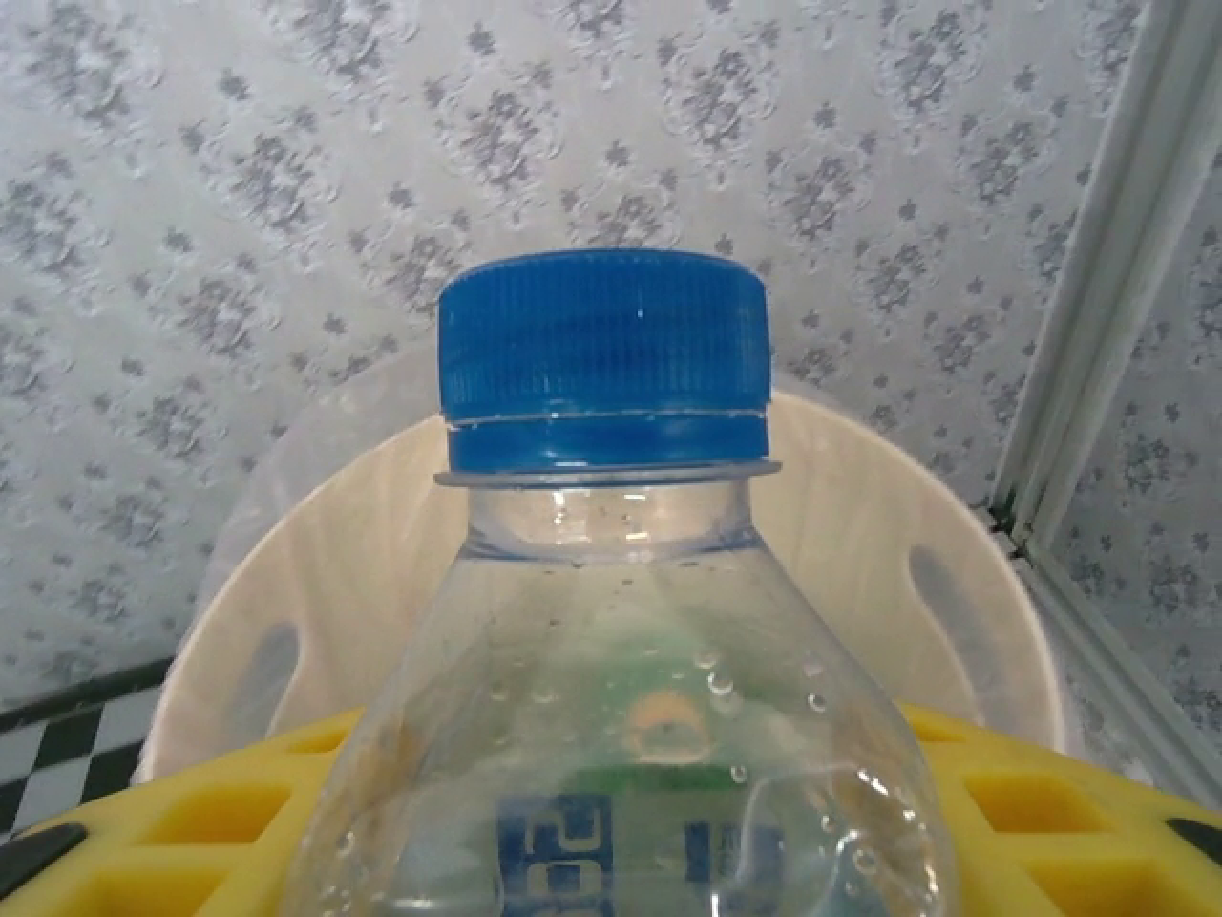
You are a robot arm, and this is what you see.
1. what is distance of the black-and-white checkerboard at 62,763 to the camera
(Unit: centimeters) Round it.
50
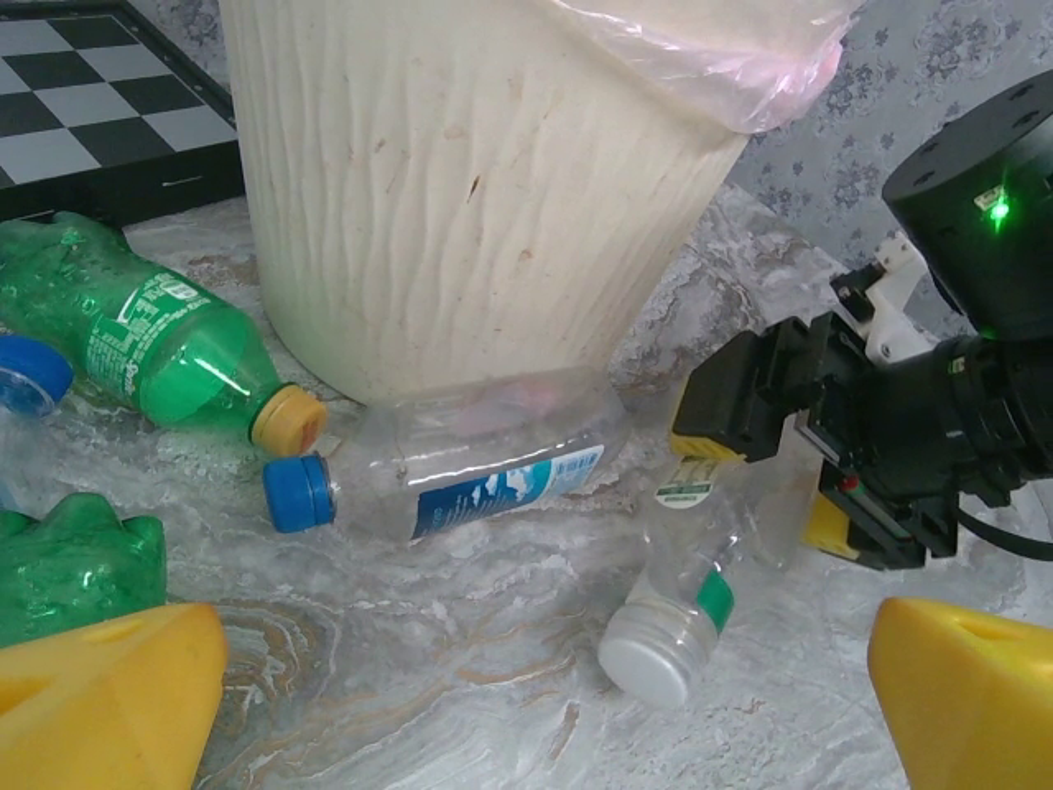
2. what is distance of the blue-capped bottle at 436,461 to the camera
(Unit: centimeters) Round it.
26
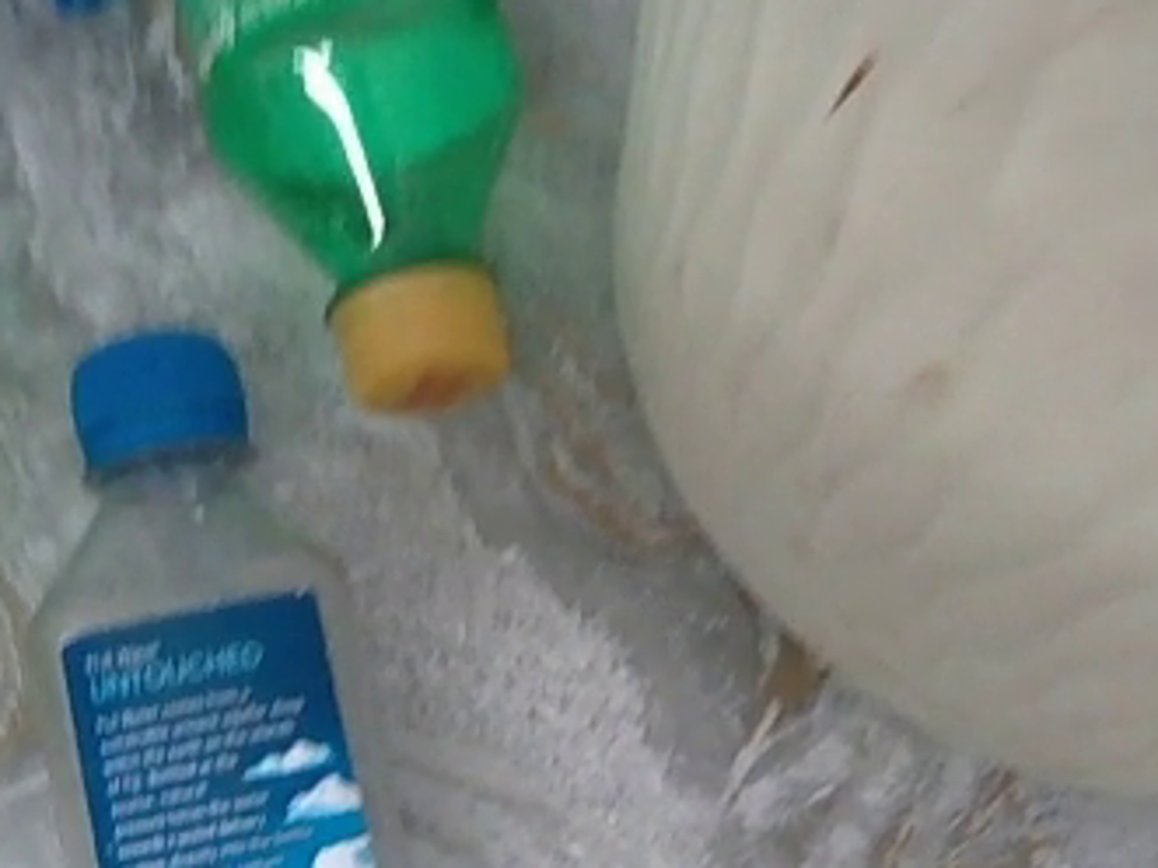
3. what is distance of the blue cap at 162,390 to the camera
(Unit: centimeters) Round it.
24
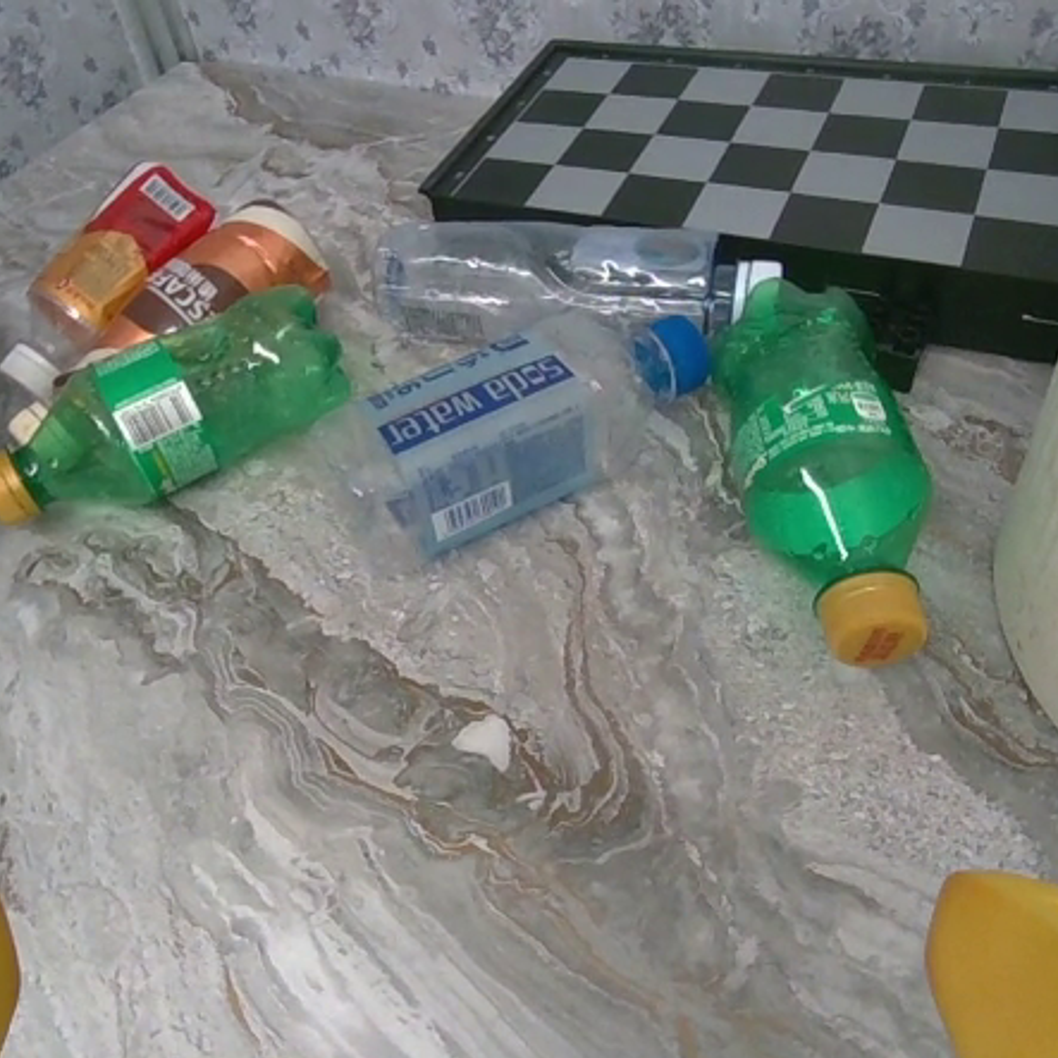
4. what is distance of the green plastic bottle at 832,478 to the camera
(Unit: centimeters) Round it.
30
